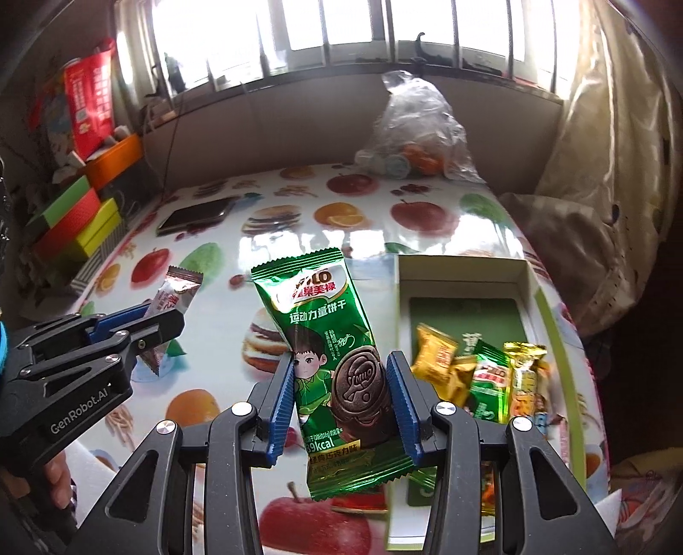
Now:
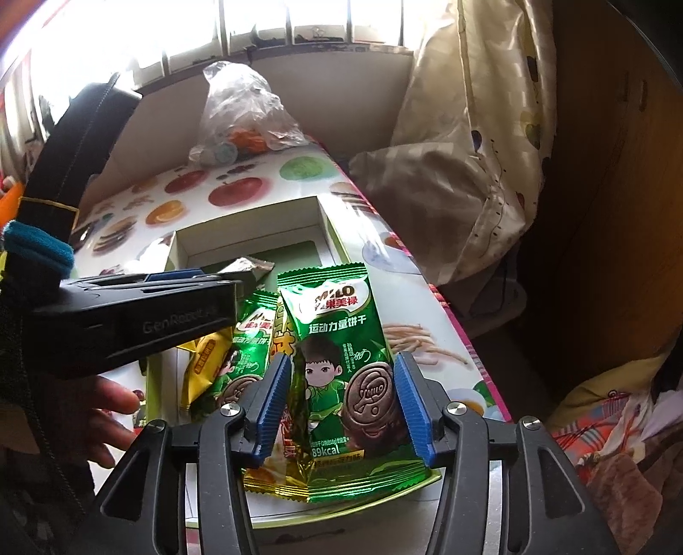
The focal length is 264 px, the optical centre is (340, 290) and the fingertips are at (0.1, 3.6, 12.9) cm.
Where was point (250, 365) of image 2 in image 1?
[487, 413]
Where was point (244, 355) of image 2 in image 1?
[481, 404]
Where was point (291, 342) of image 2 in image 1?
[531, 400]
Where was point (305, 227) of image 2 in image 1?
[505, 283]
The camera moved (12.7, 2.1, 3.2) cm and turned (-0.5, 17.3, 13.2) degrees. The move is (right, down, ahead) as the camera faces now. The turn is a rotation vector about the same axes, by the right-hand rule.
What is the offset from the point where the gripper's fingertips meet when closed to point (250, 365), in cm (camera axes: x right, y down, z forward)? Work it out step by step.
Same point in image 1: (487, 413)
Lens distortion: too large to triangulate
Estimated depth ~ 14.9 cm
Right of the camera ~ -5.4 cm
Down from the camera ~ 4.6 cm
Offset = (right, down, depth) - fingertips = (-5.4, 4.6, 14.9) - (0.1, 3.6, 12.9) = (-5.5, 1.0, 2.0) cm
Between the fingers? no
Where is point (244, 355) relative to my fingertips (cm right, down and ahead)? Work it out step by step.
Same point in image 1: (481, 404)
Lens distortion: too large to triangulate
Estimated depth ~ 15.4 cm
Right of the camera ~ -6.0 cm
Down from the camera ~ 4.1 cm
Offset = (right, down, depth) - fingertips = (-6.0, 4.1, 15.4) - (0.1, 3.6, 12.9) = (-6.1, 0.5, 2.5) cm
Between the fingers? no
